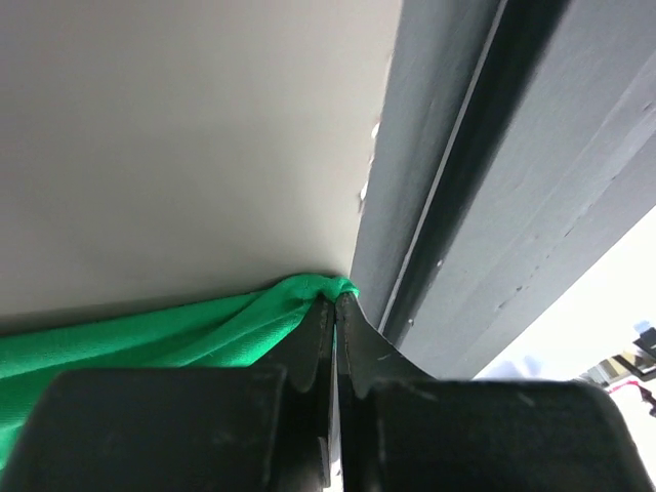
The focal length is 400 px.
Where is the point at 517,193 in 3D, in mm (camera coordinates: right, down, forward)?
(64, -19, 140)

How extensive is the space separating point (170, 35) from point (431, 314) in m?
0.177

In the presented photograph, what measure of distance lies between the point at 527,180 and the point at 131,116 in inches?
4.75

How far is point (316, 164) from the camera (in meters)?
0.097

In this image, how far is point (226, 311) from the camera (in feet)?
0.429

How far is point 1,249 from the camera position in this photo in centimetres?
8.4

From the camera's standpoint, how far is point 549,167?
0.438 feet

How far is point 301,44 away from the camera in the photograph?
0.072m

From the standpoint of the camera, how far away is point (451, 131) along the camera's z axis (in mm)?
127

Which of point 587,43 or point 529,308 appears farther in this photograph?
point 529,308

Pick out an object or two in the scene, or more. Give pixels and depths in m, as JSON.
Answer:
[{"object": "dark rail", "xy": [461, 205], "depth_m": 0.140}, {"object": "green hem", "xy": [318, 289], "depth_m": 0.136}]

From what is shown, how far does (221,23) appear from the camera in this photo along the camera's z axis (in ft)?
0.211

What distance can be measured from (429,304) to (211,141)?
145 millimetres

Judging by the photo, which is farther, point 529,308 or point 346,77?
point 529,308

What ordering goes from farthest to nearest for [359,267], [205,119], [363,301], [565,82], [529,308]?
1. [529,308]
2. [363,301]
3. [359,267]
4. [565,82]
5. [205,119]

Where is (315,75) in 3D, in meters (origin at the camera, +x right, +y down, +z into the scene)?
(-0.004, -0.033, 0.078)

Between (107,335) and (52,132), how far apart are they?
0.228ft

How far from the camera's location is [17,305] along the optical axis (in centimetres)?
9.9
